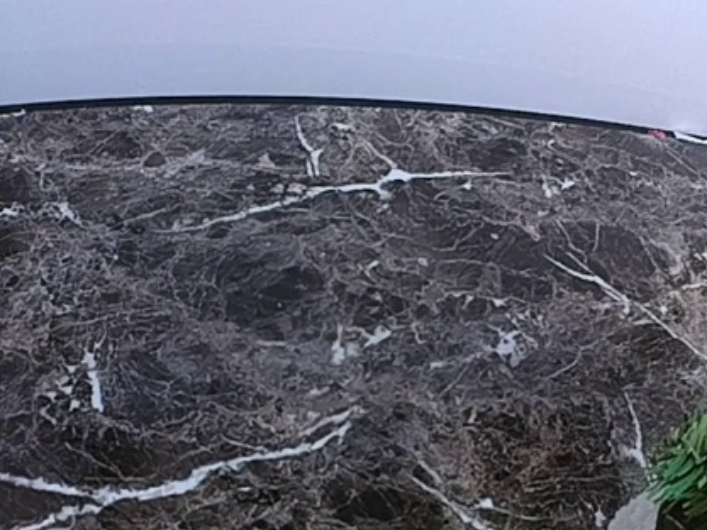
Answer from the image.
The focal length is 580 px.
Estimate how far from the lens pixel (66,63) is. approx. 441 millimetres
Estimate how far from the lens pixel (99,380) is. approx. 312 millimetres
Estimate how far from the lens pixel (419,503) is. approx. 306 millimetres
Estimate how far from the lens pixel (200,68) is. approx. 478 millimetres
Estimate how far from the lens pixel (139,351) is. approx. 328 millimetres
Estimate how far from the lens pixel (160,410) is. approx. 310 millimetres
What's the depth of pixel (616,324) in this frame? approx. 412 millimetres
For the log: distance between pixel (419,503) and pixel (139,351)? approx. 185 millimetres
